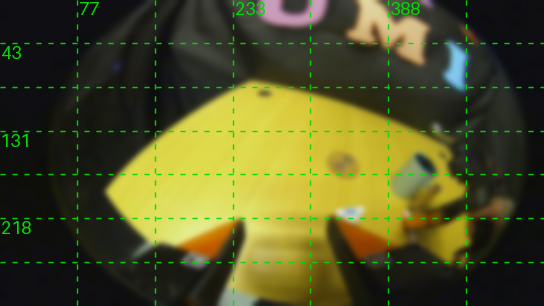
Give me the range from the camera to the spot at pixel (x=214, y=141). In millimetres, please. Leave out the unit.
359
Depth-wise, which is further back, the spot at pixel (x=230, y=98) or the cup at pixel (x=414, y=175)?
spot at pixel (x=230, y=98)
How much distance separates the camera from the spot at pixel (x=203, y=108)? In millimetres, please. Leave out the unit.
471
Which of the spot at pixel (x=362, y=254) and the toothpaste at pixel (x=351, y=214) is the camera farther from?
toothpaste at pixel (x=351, y=214)
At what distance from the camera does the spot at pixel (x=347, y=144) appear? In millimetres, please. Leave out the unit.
401
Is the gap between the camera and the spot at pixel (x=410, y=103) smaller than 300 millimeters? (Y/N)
N
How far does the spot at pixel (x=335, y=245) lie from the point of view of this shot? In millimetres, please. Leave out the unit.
104
